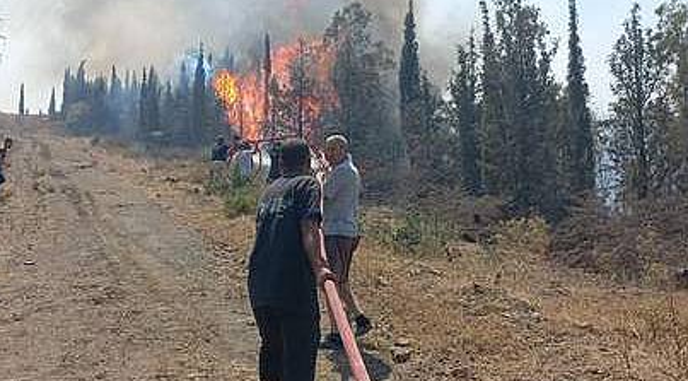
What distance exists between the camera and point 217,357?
6807mm

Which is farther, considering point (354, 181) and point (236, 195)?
point (236, 195)

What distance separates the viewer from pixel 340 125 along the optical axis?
173ft

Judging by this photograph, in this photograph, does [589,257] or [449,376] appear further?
[589,257]

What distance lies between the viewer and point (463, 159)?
52.7 meters

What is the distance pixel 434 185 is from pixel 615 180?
18.2 m

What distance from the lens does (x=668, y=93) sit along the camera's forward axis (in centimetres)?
4369

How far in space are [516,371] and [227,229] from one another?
852 cm

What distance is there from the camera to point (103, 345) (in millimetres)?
7035

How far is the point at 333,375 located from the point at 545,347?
7.53 ft

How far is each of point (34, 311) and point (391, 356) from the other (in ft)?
12.2

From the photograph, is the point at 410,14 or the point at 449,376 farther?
the point at 410,14

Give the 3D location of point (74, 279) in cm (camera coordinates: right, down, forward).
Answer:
(-335, 110, 1023)

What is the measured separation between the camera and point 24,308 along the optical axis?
852 cm

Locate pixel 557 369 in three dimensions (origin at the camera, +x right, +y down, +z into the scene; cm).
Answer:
(178, 150, 701)

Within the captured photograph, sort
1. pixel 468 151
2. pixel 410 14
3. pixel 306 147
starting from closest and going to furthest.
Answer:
pixel 306 147, pixel 468 151, pixel 410 14

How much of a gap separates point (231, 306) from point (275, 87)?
5424cm

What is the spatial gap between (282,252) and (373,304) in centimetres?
473

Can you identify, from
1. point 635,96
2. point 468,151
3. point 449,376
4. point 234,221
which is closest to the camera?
point 449,376

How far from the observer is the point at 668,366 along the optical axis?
7156 millimetres

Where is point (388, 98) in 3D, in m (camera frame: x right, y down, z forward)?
(3.09, -6.45, 58.24)

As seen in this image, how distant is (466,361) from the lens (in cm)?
724

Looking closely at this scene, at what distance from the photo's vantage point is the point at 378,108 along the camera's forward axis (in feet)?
176
